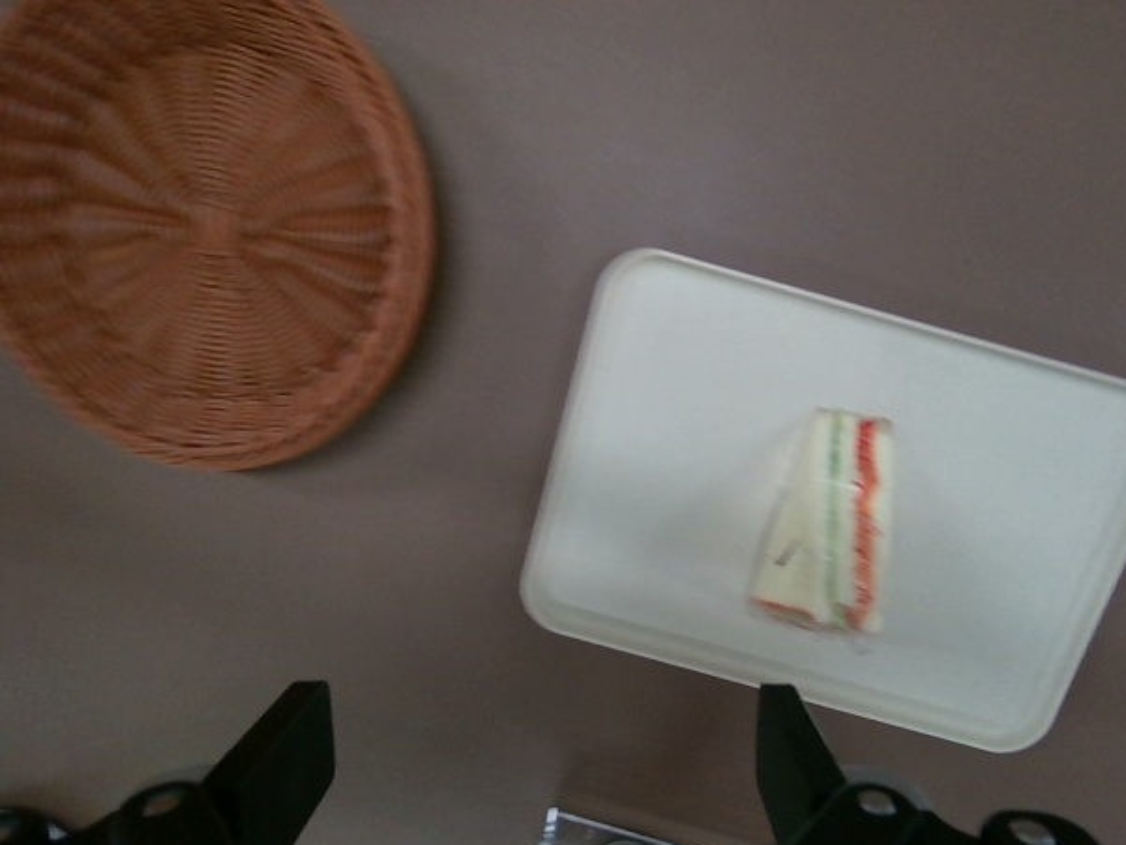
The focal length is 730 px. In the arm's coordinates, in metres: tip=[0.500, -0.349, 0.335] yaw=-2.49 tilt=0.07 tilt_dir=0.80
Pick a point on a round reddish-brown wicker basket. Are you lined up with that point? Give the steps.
Round reddish-brown wicker basket: at (218, 205)
Where the gripper would land: (618, 451)
Error right in the image ≈ -0.253 m
Error up in the image ≈ 0.160 m
Image right, in the arm's axes = (cos(yaw), sin(yaw)) = (cos(-2.49), sin(-2.49)) = (-0.795, -0.606)
Image up, in the arm's axes = (-sin(yaw), cos(yaw)) = (0.606, -0.795)
Move = error right * image right + error up * image up = -0.253 * (-0.795, -0.606) + 0.160 * (0.606, -0.795) = (0.298, 0.026) m
New position = tip + move = (0.500, -0.349) + (0.298, 0.026) = (0.798, -0.323) m
Distance to move = sqrt(0.298^2 + 0.026^2) = 0.299 m
Lined up (within 0.02 m)? 0.299 >= 0.02, so no
